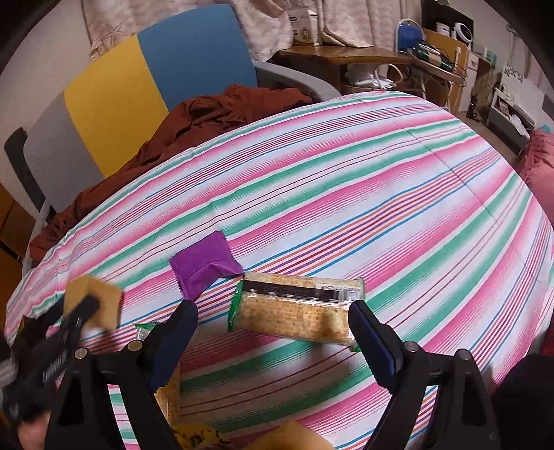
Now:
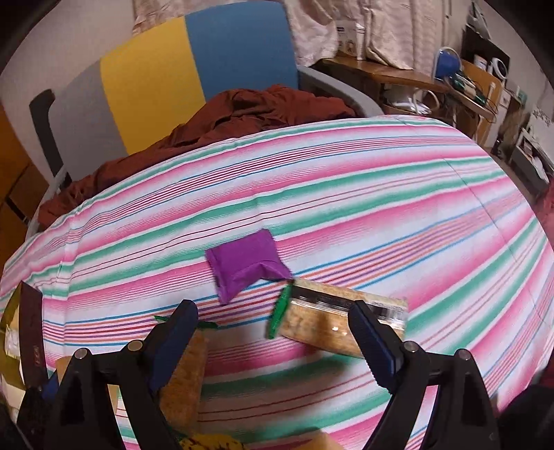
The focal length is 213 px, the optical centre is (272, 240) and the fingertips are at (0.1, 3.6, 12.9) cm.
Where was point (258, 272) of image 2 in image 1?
[214, 272]
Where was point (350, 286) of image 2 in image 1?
[301, 273]
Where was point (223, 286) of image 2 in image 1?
[185, 289]
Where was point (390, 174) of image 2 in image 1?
[344, 155]
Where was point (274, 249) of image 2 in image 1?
[227, 248]
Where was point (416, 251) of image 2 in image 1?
[373, 228]
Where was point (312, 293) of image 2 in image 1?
[261, 284]
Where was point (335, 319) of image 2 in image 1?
[285, 307]
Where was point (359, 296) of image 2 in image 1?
[308, 282]
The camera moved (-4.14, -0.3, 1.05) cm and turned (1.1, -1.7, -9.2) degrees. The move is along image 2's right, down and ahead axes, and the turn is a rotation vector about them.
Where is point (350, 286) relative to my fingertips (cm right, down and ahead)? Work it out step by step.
Same point in image 1: (301, 273)
Lens distortion: too large to triangulate
Depth by eye ~ 17.8 cm
Right of the camera ~ 7.0 cm
Down from the camera ~ 4.1 cm
Offset = (right, down, depth) - fingertips = (7.0, 4.1, 17.8) - (0.1, 3.6, 12.9) = (6.9, 0.5, 4.9) cm
Between the fingers? no
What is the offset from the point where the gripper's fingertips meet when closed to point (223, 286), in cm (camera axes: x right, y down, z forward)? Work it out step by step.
Same point in image 1: (185, 289)
Lens distortion: too large to triangulate
Depth by eye ~ 17.2 cm
Right of the camera ~ -4.1 cm
Down from the camera ~ 3.8 cm
Offset = (right, down, depth) - fingertips = (-4.1, 3.8, 17.2) - (0.1, 3.6, 12.9) = (-4.2, 0.2, 4.3) cm
Between the fingers? no
